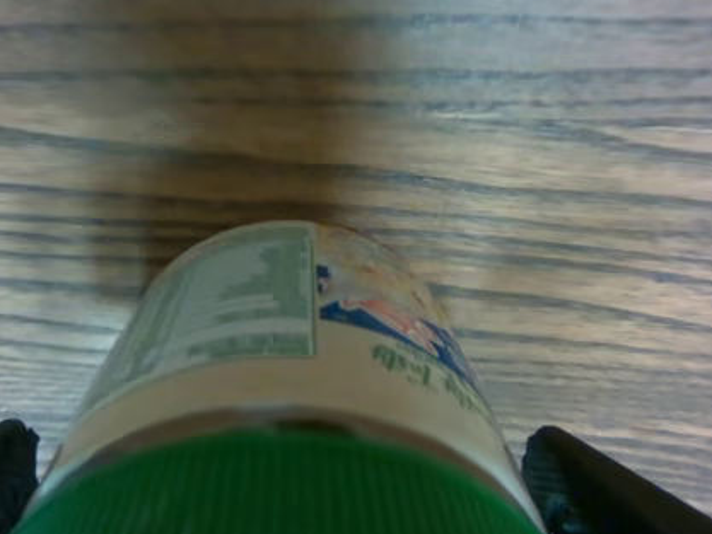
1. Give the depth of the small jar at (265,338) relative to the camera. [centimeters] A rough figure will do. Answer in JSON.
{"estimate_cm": 7}
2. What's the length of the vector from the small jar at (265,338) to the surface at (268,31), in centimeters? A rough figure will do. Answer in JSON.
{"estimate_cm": 6}
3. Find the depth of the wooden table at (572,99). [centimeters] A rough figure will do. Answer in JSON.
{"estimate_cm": 11}
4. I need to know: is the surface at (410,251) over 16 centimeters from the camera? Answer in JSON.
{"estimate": false}
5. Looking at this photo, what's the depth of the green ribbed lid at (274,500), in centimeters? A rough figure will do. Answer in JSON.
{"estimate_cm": 5}
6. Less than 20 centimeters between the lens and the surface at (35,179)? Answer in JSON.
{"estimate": true}
